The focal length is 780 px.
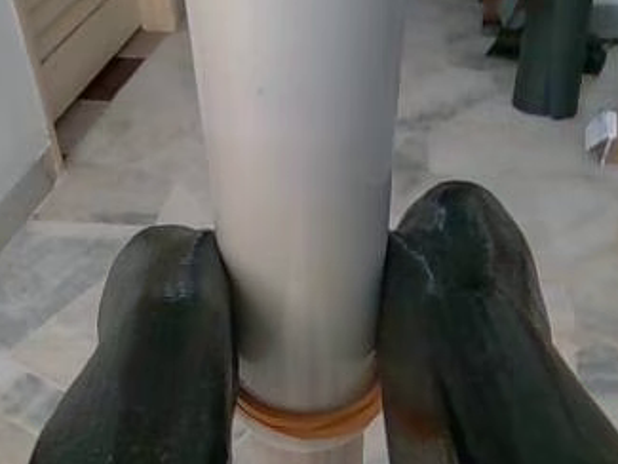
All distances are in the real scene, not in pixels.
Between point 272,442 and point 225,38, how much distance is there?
0.202 feet

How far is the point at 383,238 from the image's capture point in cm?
9.1

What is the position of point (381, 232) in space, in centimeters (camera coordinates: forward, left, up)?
(9.0, -0.8, 0.0)

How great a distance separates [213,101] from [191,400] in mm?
29

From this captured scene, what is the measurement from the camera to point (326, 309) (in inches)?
3.56

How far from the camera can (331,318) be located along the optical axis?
0.301 feet

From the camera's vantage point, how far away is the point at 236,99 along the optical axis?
7.4 cm

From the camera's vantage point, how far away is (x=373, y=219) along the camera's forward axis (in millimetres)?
87

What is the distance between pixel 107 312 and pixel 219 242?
0.016 metres

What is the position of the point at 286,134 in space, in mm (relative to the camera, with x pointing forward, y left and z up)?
(75, 2, 10)

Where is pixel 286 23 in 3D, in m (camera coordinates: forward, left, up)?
(0.068, 0.002, 0.018)

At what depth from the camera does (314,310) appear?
3.55 inches

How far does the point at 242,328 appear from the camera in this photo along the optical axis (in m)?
0.095

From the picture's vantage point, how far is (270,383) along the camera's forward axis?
0.326ft

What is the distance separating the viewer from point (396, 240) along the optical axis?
0.319 feet
